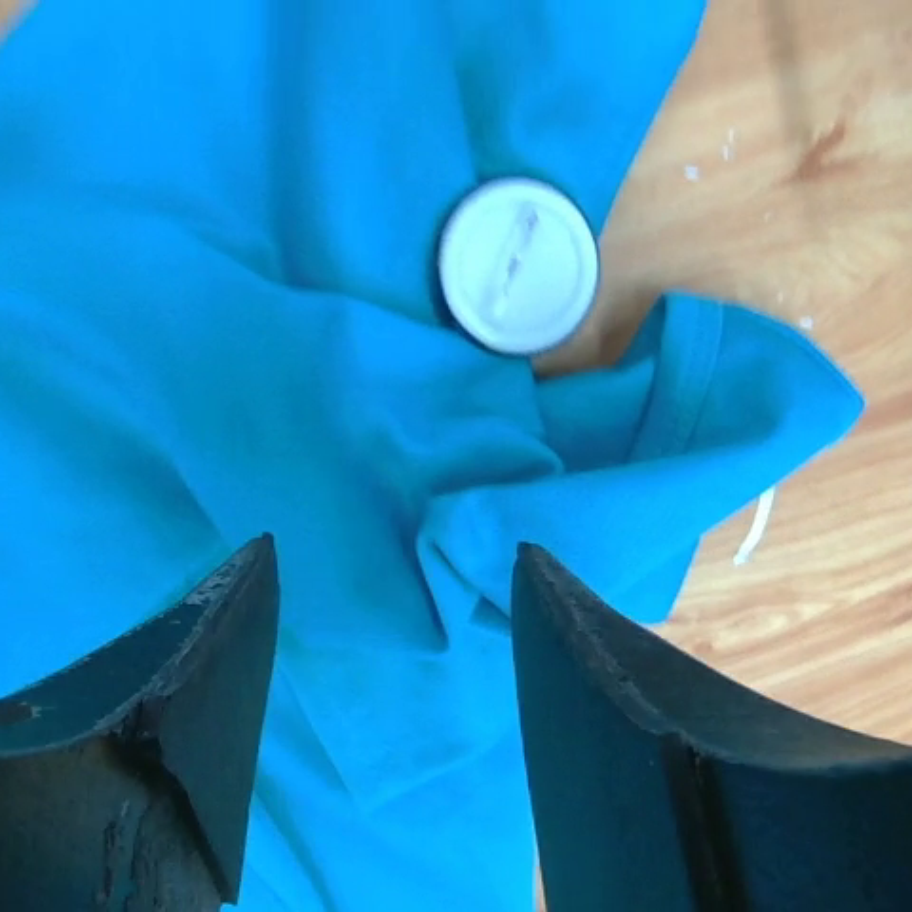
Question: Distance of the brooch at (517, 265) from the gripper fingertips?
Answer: ~8.8 cm.

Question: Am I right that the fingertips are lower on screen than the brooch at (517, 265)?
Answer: Yes.

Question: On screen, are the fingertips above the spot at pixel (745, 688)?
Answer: Yes.

